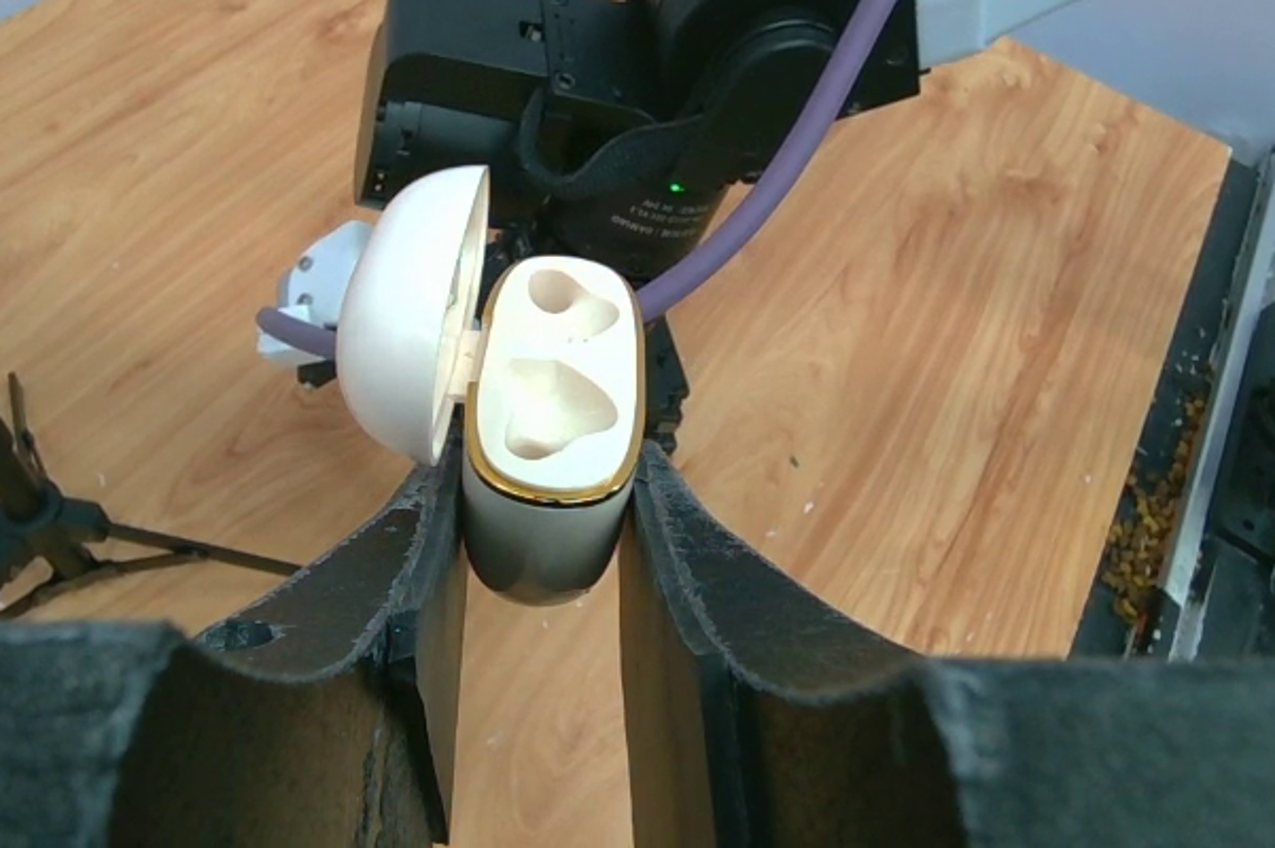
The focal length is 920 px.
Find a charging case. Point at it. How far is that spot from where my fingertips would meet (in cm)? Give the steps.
Where the fingertips would meet: pixel (548, 455), depth ≈ 14.9 cm
Charging case: pixel (537, 365), depth ≈ 12.2 cm
Forward = object depth − fingertip depth = 12.2 − 14.9 = -2.7 cm
Right of the fingertips ≈ -0.1 cm
Down from the fingertips ≈ -1.5 cm
Total distance = √(forward² + right² + down²) = √((-2.7)² + (-0.1)² + (-1.5)²) = 3.1 cm
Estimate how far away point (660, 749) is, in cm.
8.5
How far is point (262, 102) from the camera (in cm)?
56.4
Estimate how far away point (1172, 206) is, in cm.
63.5
